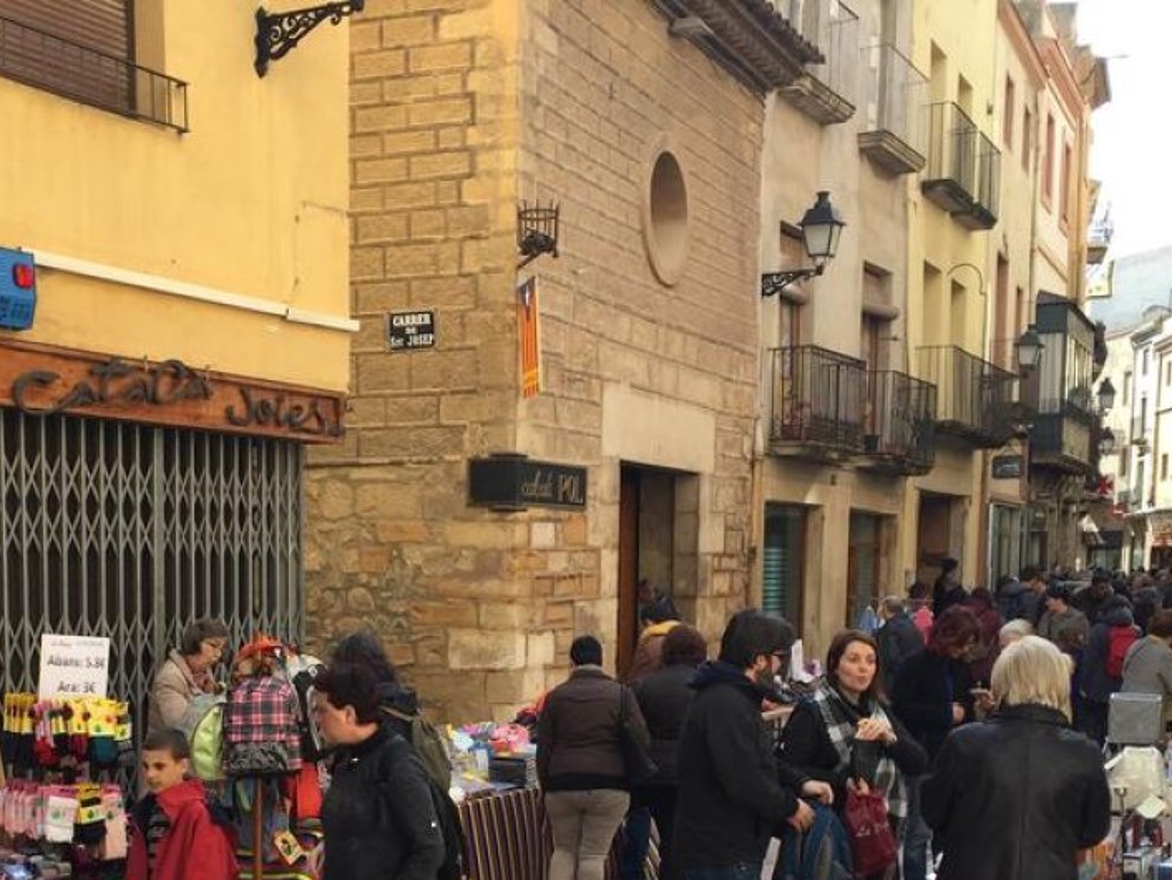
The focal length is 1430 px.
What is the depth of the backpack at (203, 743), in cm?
585.9
